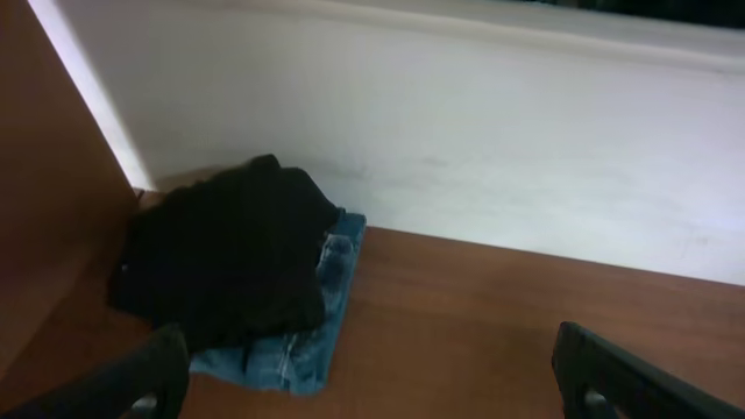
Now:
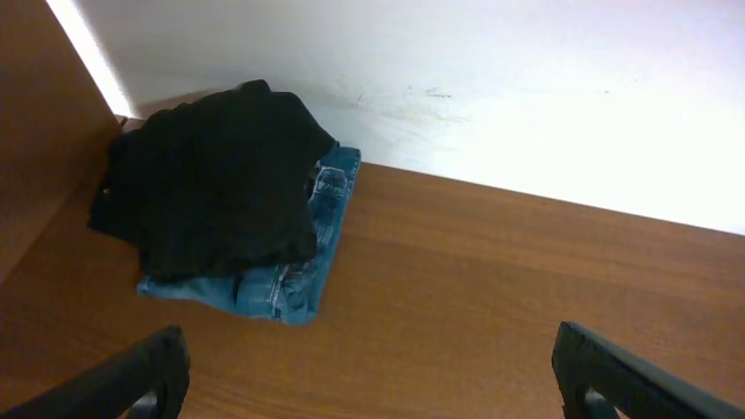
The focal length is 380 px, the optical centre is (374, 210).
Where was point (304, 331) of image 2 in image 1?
[313, 402]
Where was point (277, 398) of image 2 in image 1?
out of view
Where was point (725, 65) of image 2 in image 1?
[704, 131]
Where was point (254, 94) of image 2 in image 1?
[264, 173]
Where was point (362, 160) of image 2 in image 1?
[367, 224]
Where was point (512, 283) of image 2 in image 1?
[522, 345]
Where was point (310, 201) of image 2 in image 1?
[317, 269]
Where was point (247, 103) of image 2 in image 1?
[258, 179]
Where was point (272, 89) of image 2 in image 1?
[282, 164]
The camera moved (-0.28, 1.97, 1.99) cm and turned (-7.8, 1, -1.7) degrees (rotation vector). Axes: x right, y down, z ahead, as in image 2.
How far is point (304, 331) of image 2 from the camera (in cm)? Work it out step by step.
Same point in image 1: (313, 402)
Lens distortion: small
Corrected for the turn = (313, 402) rotated by (7.8, -1, 1.7) degrees = (305, 340)
Disparity in y = 340 − 331 = 9 px, too small to triangulate
Estimated depth ≈ 50.2 cm
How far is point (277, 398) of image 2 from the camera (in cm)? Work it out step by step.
Same point in image 1: out of view, so can't triangulate
Estimated depth ≈ 45.4 cm
